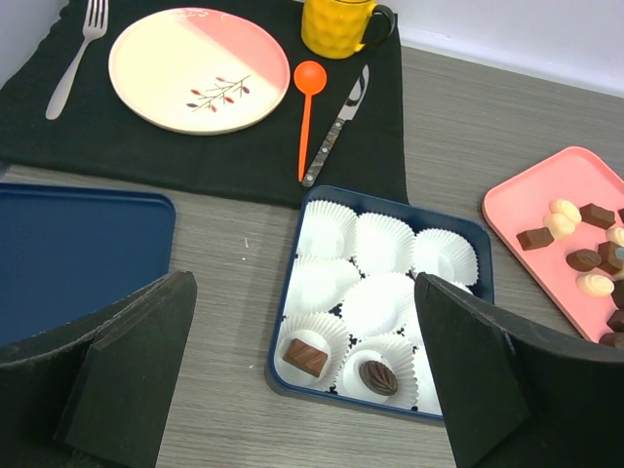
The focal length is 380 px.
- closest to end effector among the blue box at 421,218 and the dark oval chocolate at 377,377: the dark oval chocolate
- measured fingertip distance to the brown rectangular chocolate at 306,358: 0.194 meters
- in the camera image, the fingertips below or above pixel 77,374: above
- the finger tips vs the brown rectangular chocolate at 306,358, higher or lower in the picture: higher
